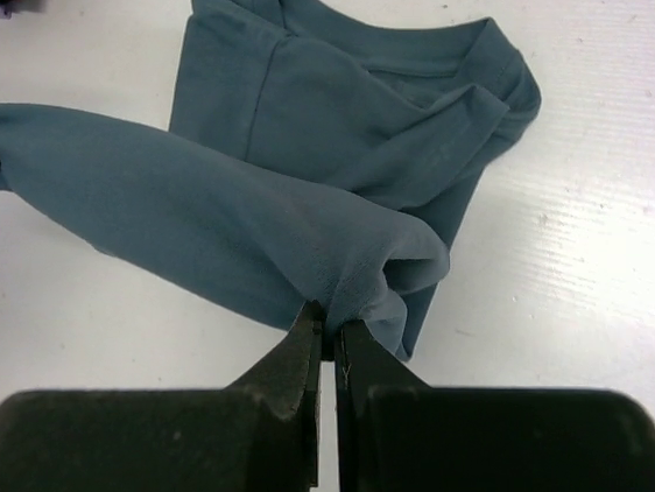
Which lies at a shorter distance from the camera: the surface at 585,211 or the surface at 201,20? the surface at 585,211
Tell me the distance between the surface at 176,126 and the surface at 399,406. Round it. roughly 37 centimetres
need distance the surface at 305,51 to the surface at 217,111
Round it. roughly 8 centimetres
